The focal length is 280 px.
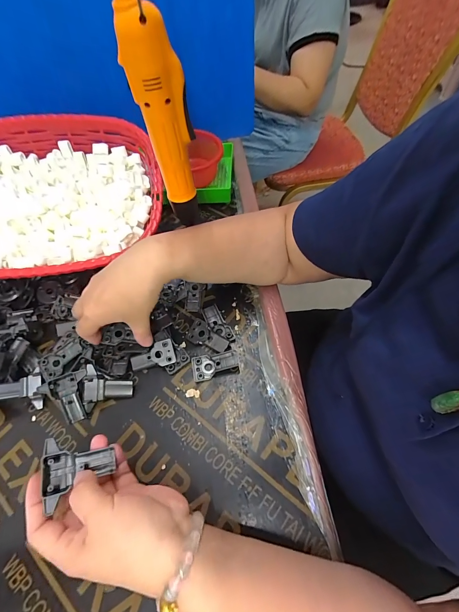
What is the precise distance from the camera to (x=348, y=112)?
3.891 ft

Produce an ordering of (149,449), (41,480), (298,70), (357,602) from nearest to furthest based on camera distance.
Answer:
1. (357,602)
2. (41,480)
3. (149,449)
4. (298,70)

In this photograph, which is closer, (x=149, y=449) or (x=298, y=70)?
(x=149, y=449)

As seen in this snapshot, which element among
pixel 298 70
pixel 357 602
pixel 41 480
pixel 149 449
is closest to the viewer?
pixel 357 602

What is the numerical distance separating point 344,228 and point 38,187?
0.45 metres

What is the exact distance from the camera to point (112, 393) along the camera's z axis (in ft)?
1.17

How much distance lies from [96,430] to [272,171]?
95.7 cm

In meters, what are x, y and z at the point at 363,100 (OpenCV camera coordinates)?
(0.517, -0.790, 1.096)

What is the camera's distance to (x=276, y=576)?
220mm

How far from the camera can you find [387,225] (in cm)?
24.1

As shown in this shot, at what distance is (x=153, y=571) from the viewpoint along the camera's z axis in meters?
0.20

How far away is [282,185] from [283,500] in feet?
3.21

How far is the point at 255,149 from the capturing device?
3.060 feet

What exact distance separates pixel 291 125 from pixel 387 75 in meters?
0.40

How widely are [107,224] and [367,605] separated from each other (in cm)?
49.4

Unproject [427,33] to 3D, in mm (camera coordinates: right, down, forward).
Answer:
(569, -783, 817)

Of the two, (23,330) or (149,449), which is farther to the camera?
(23,330)

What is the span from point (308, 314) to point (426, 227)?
40.1cm

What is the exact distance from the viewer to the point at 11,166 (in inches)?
17.96

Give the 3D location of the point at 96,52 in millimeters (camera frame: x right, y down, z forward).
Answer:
(-202, -385, 433)

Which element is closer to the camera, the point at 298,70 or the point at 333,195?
the point at 333,195

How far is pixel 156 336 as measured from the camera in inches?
15.46

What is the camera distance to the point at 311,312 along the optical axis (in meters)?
0.60
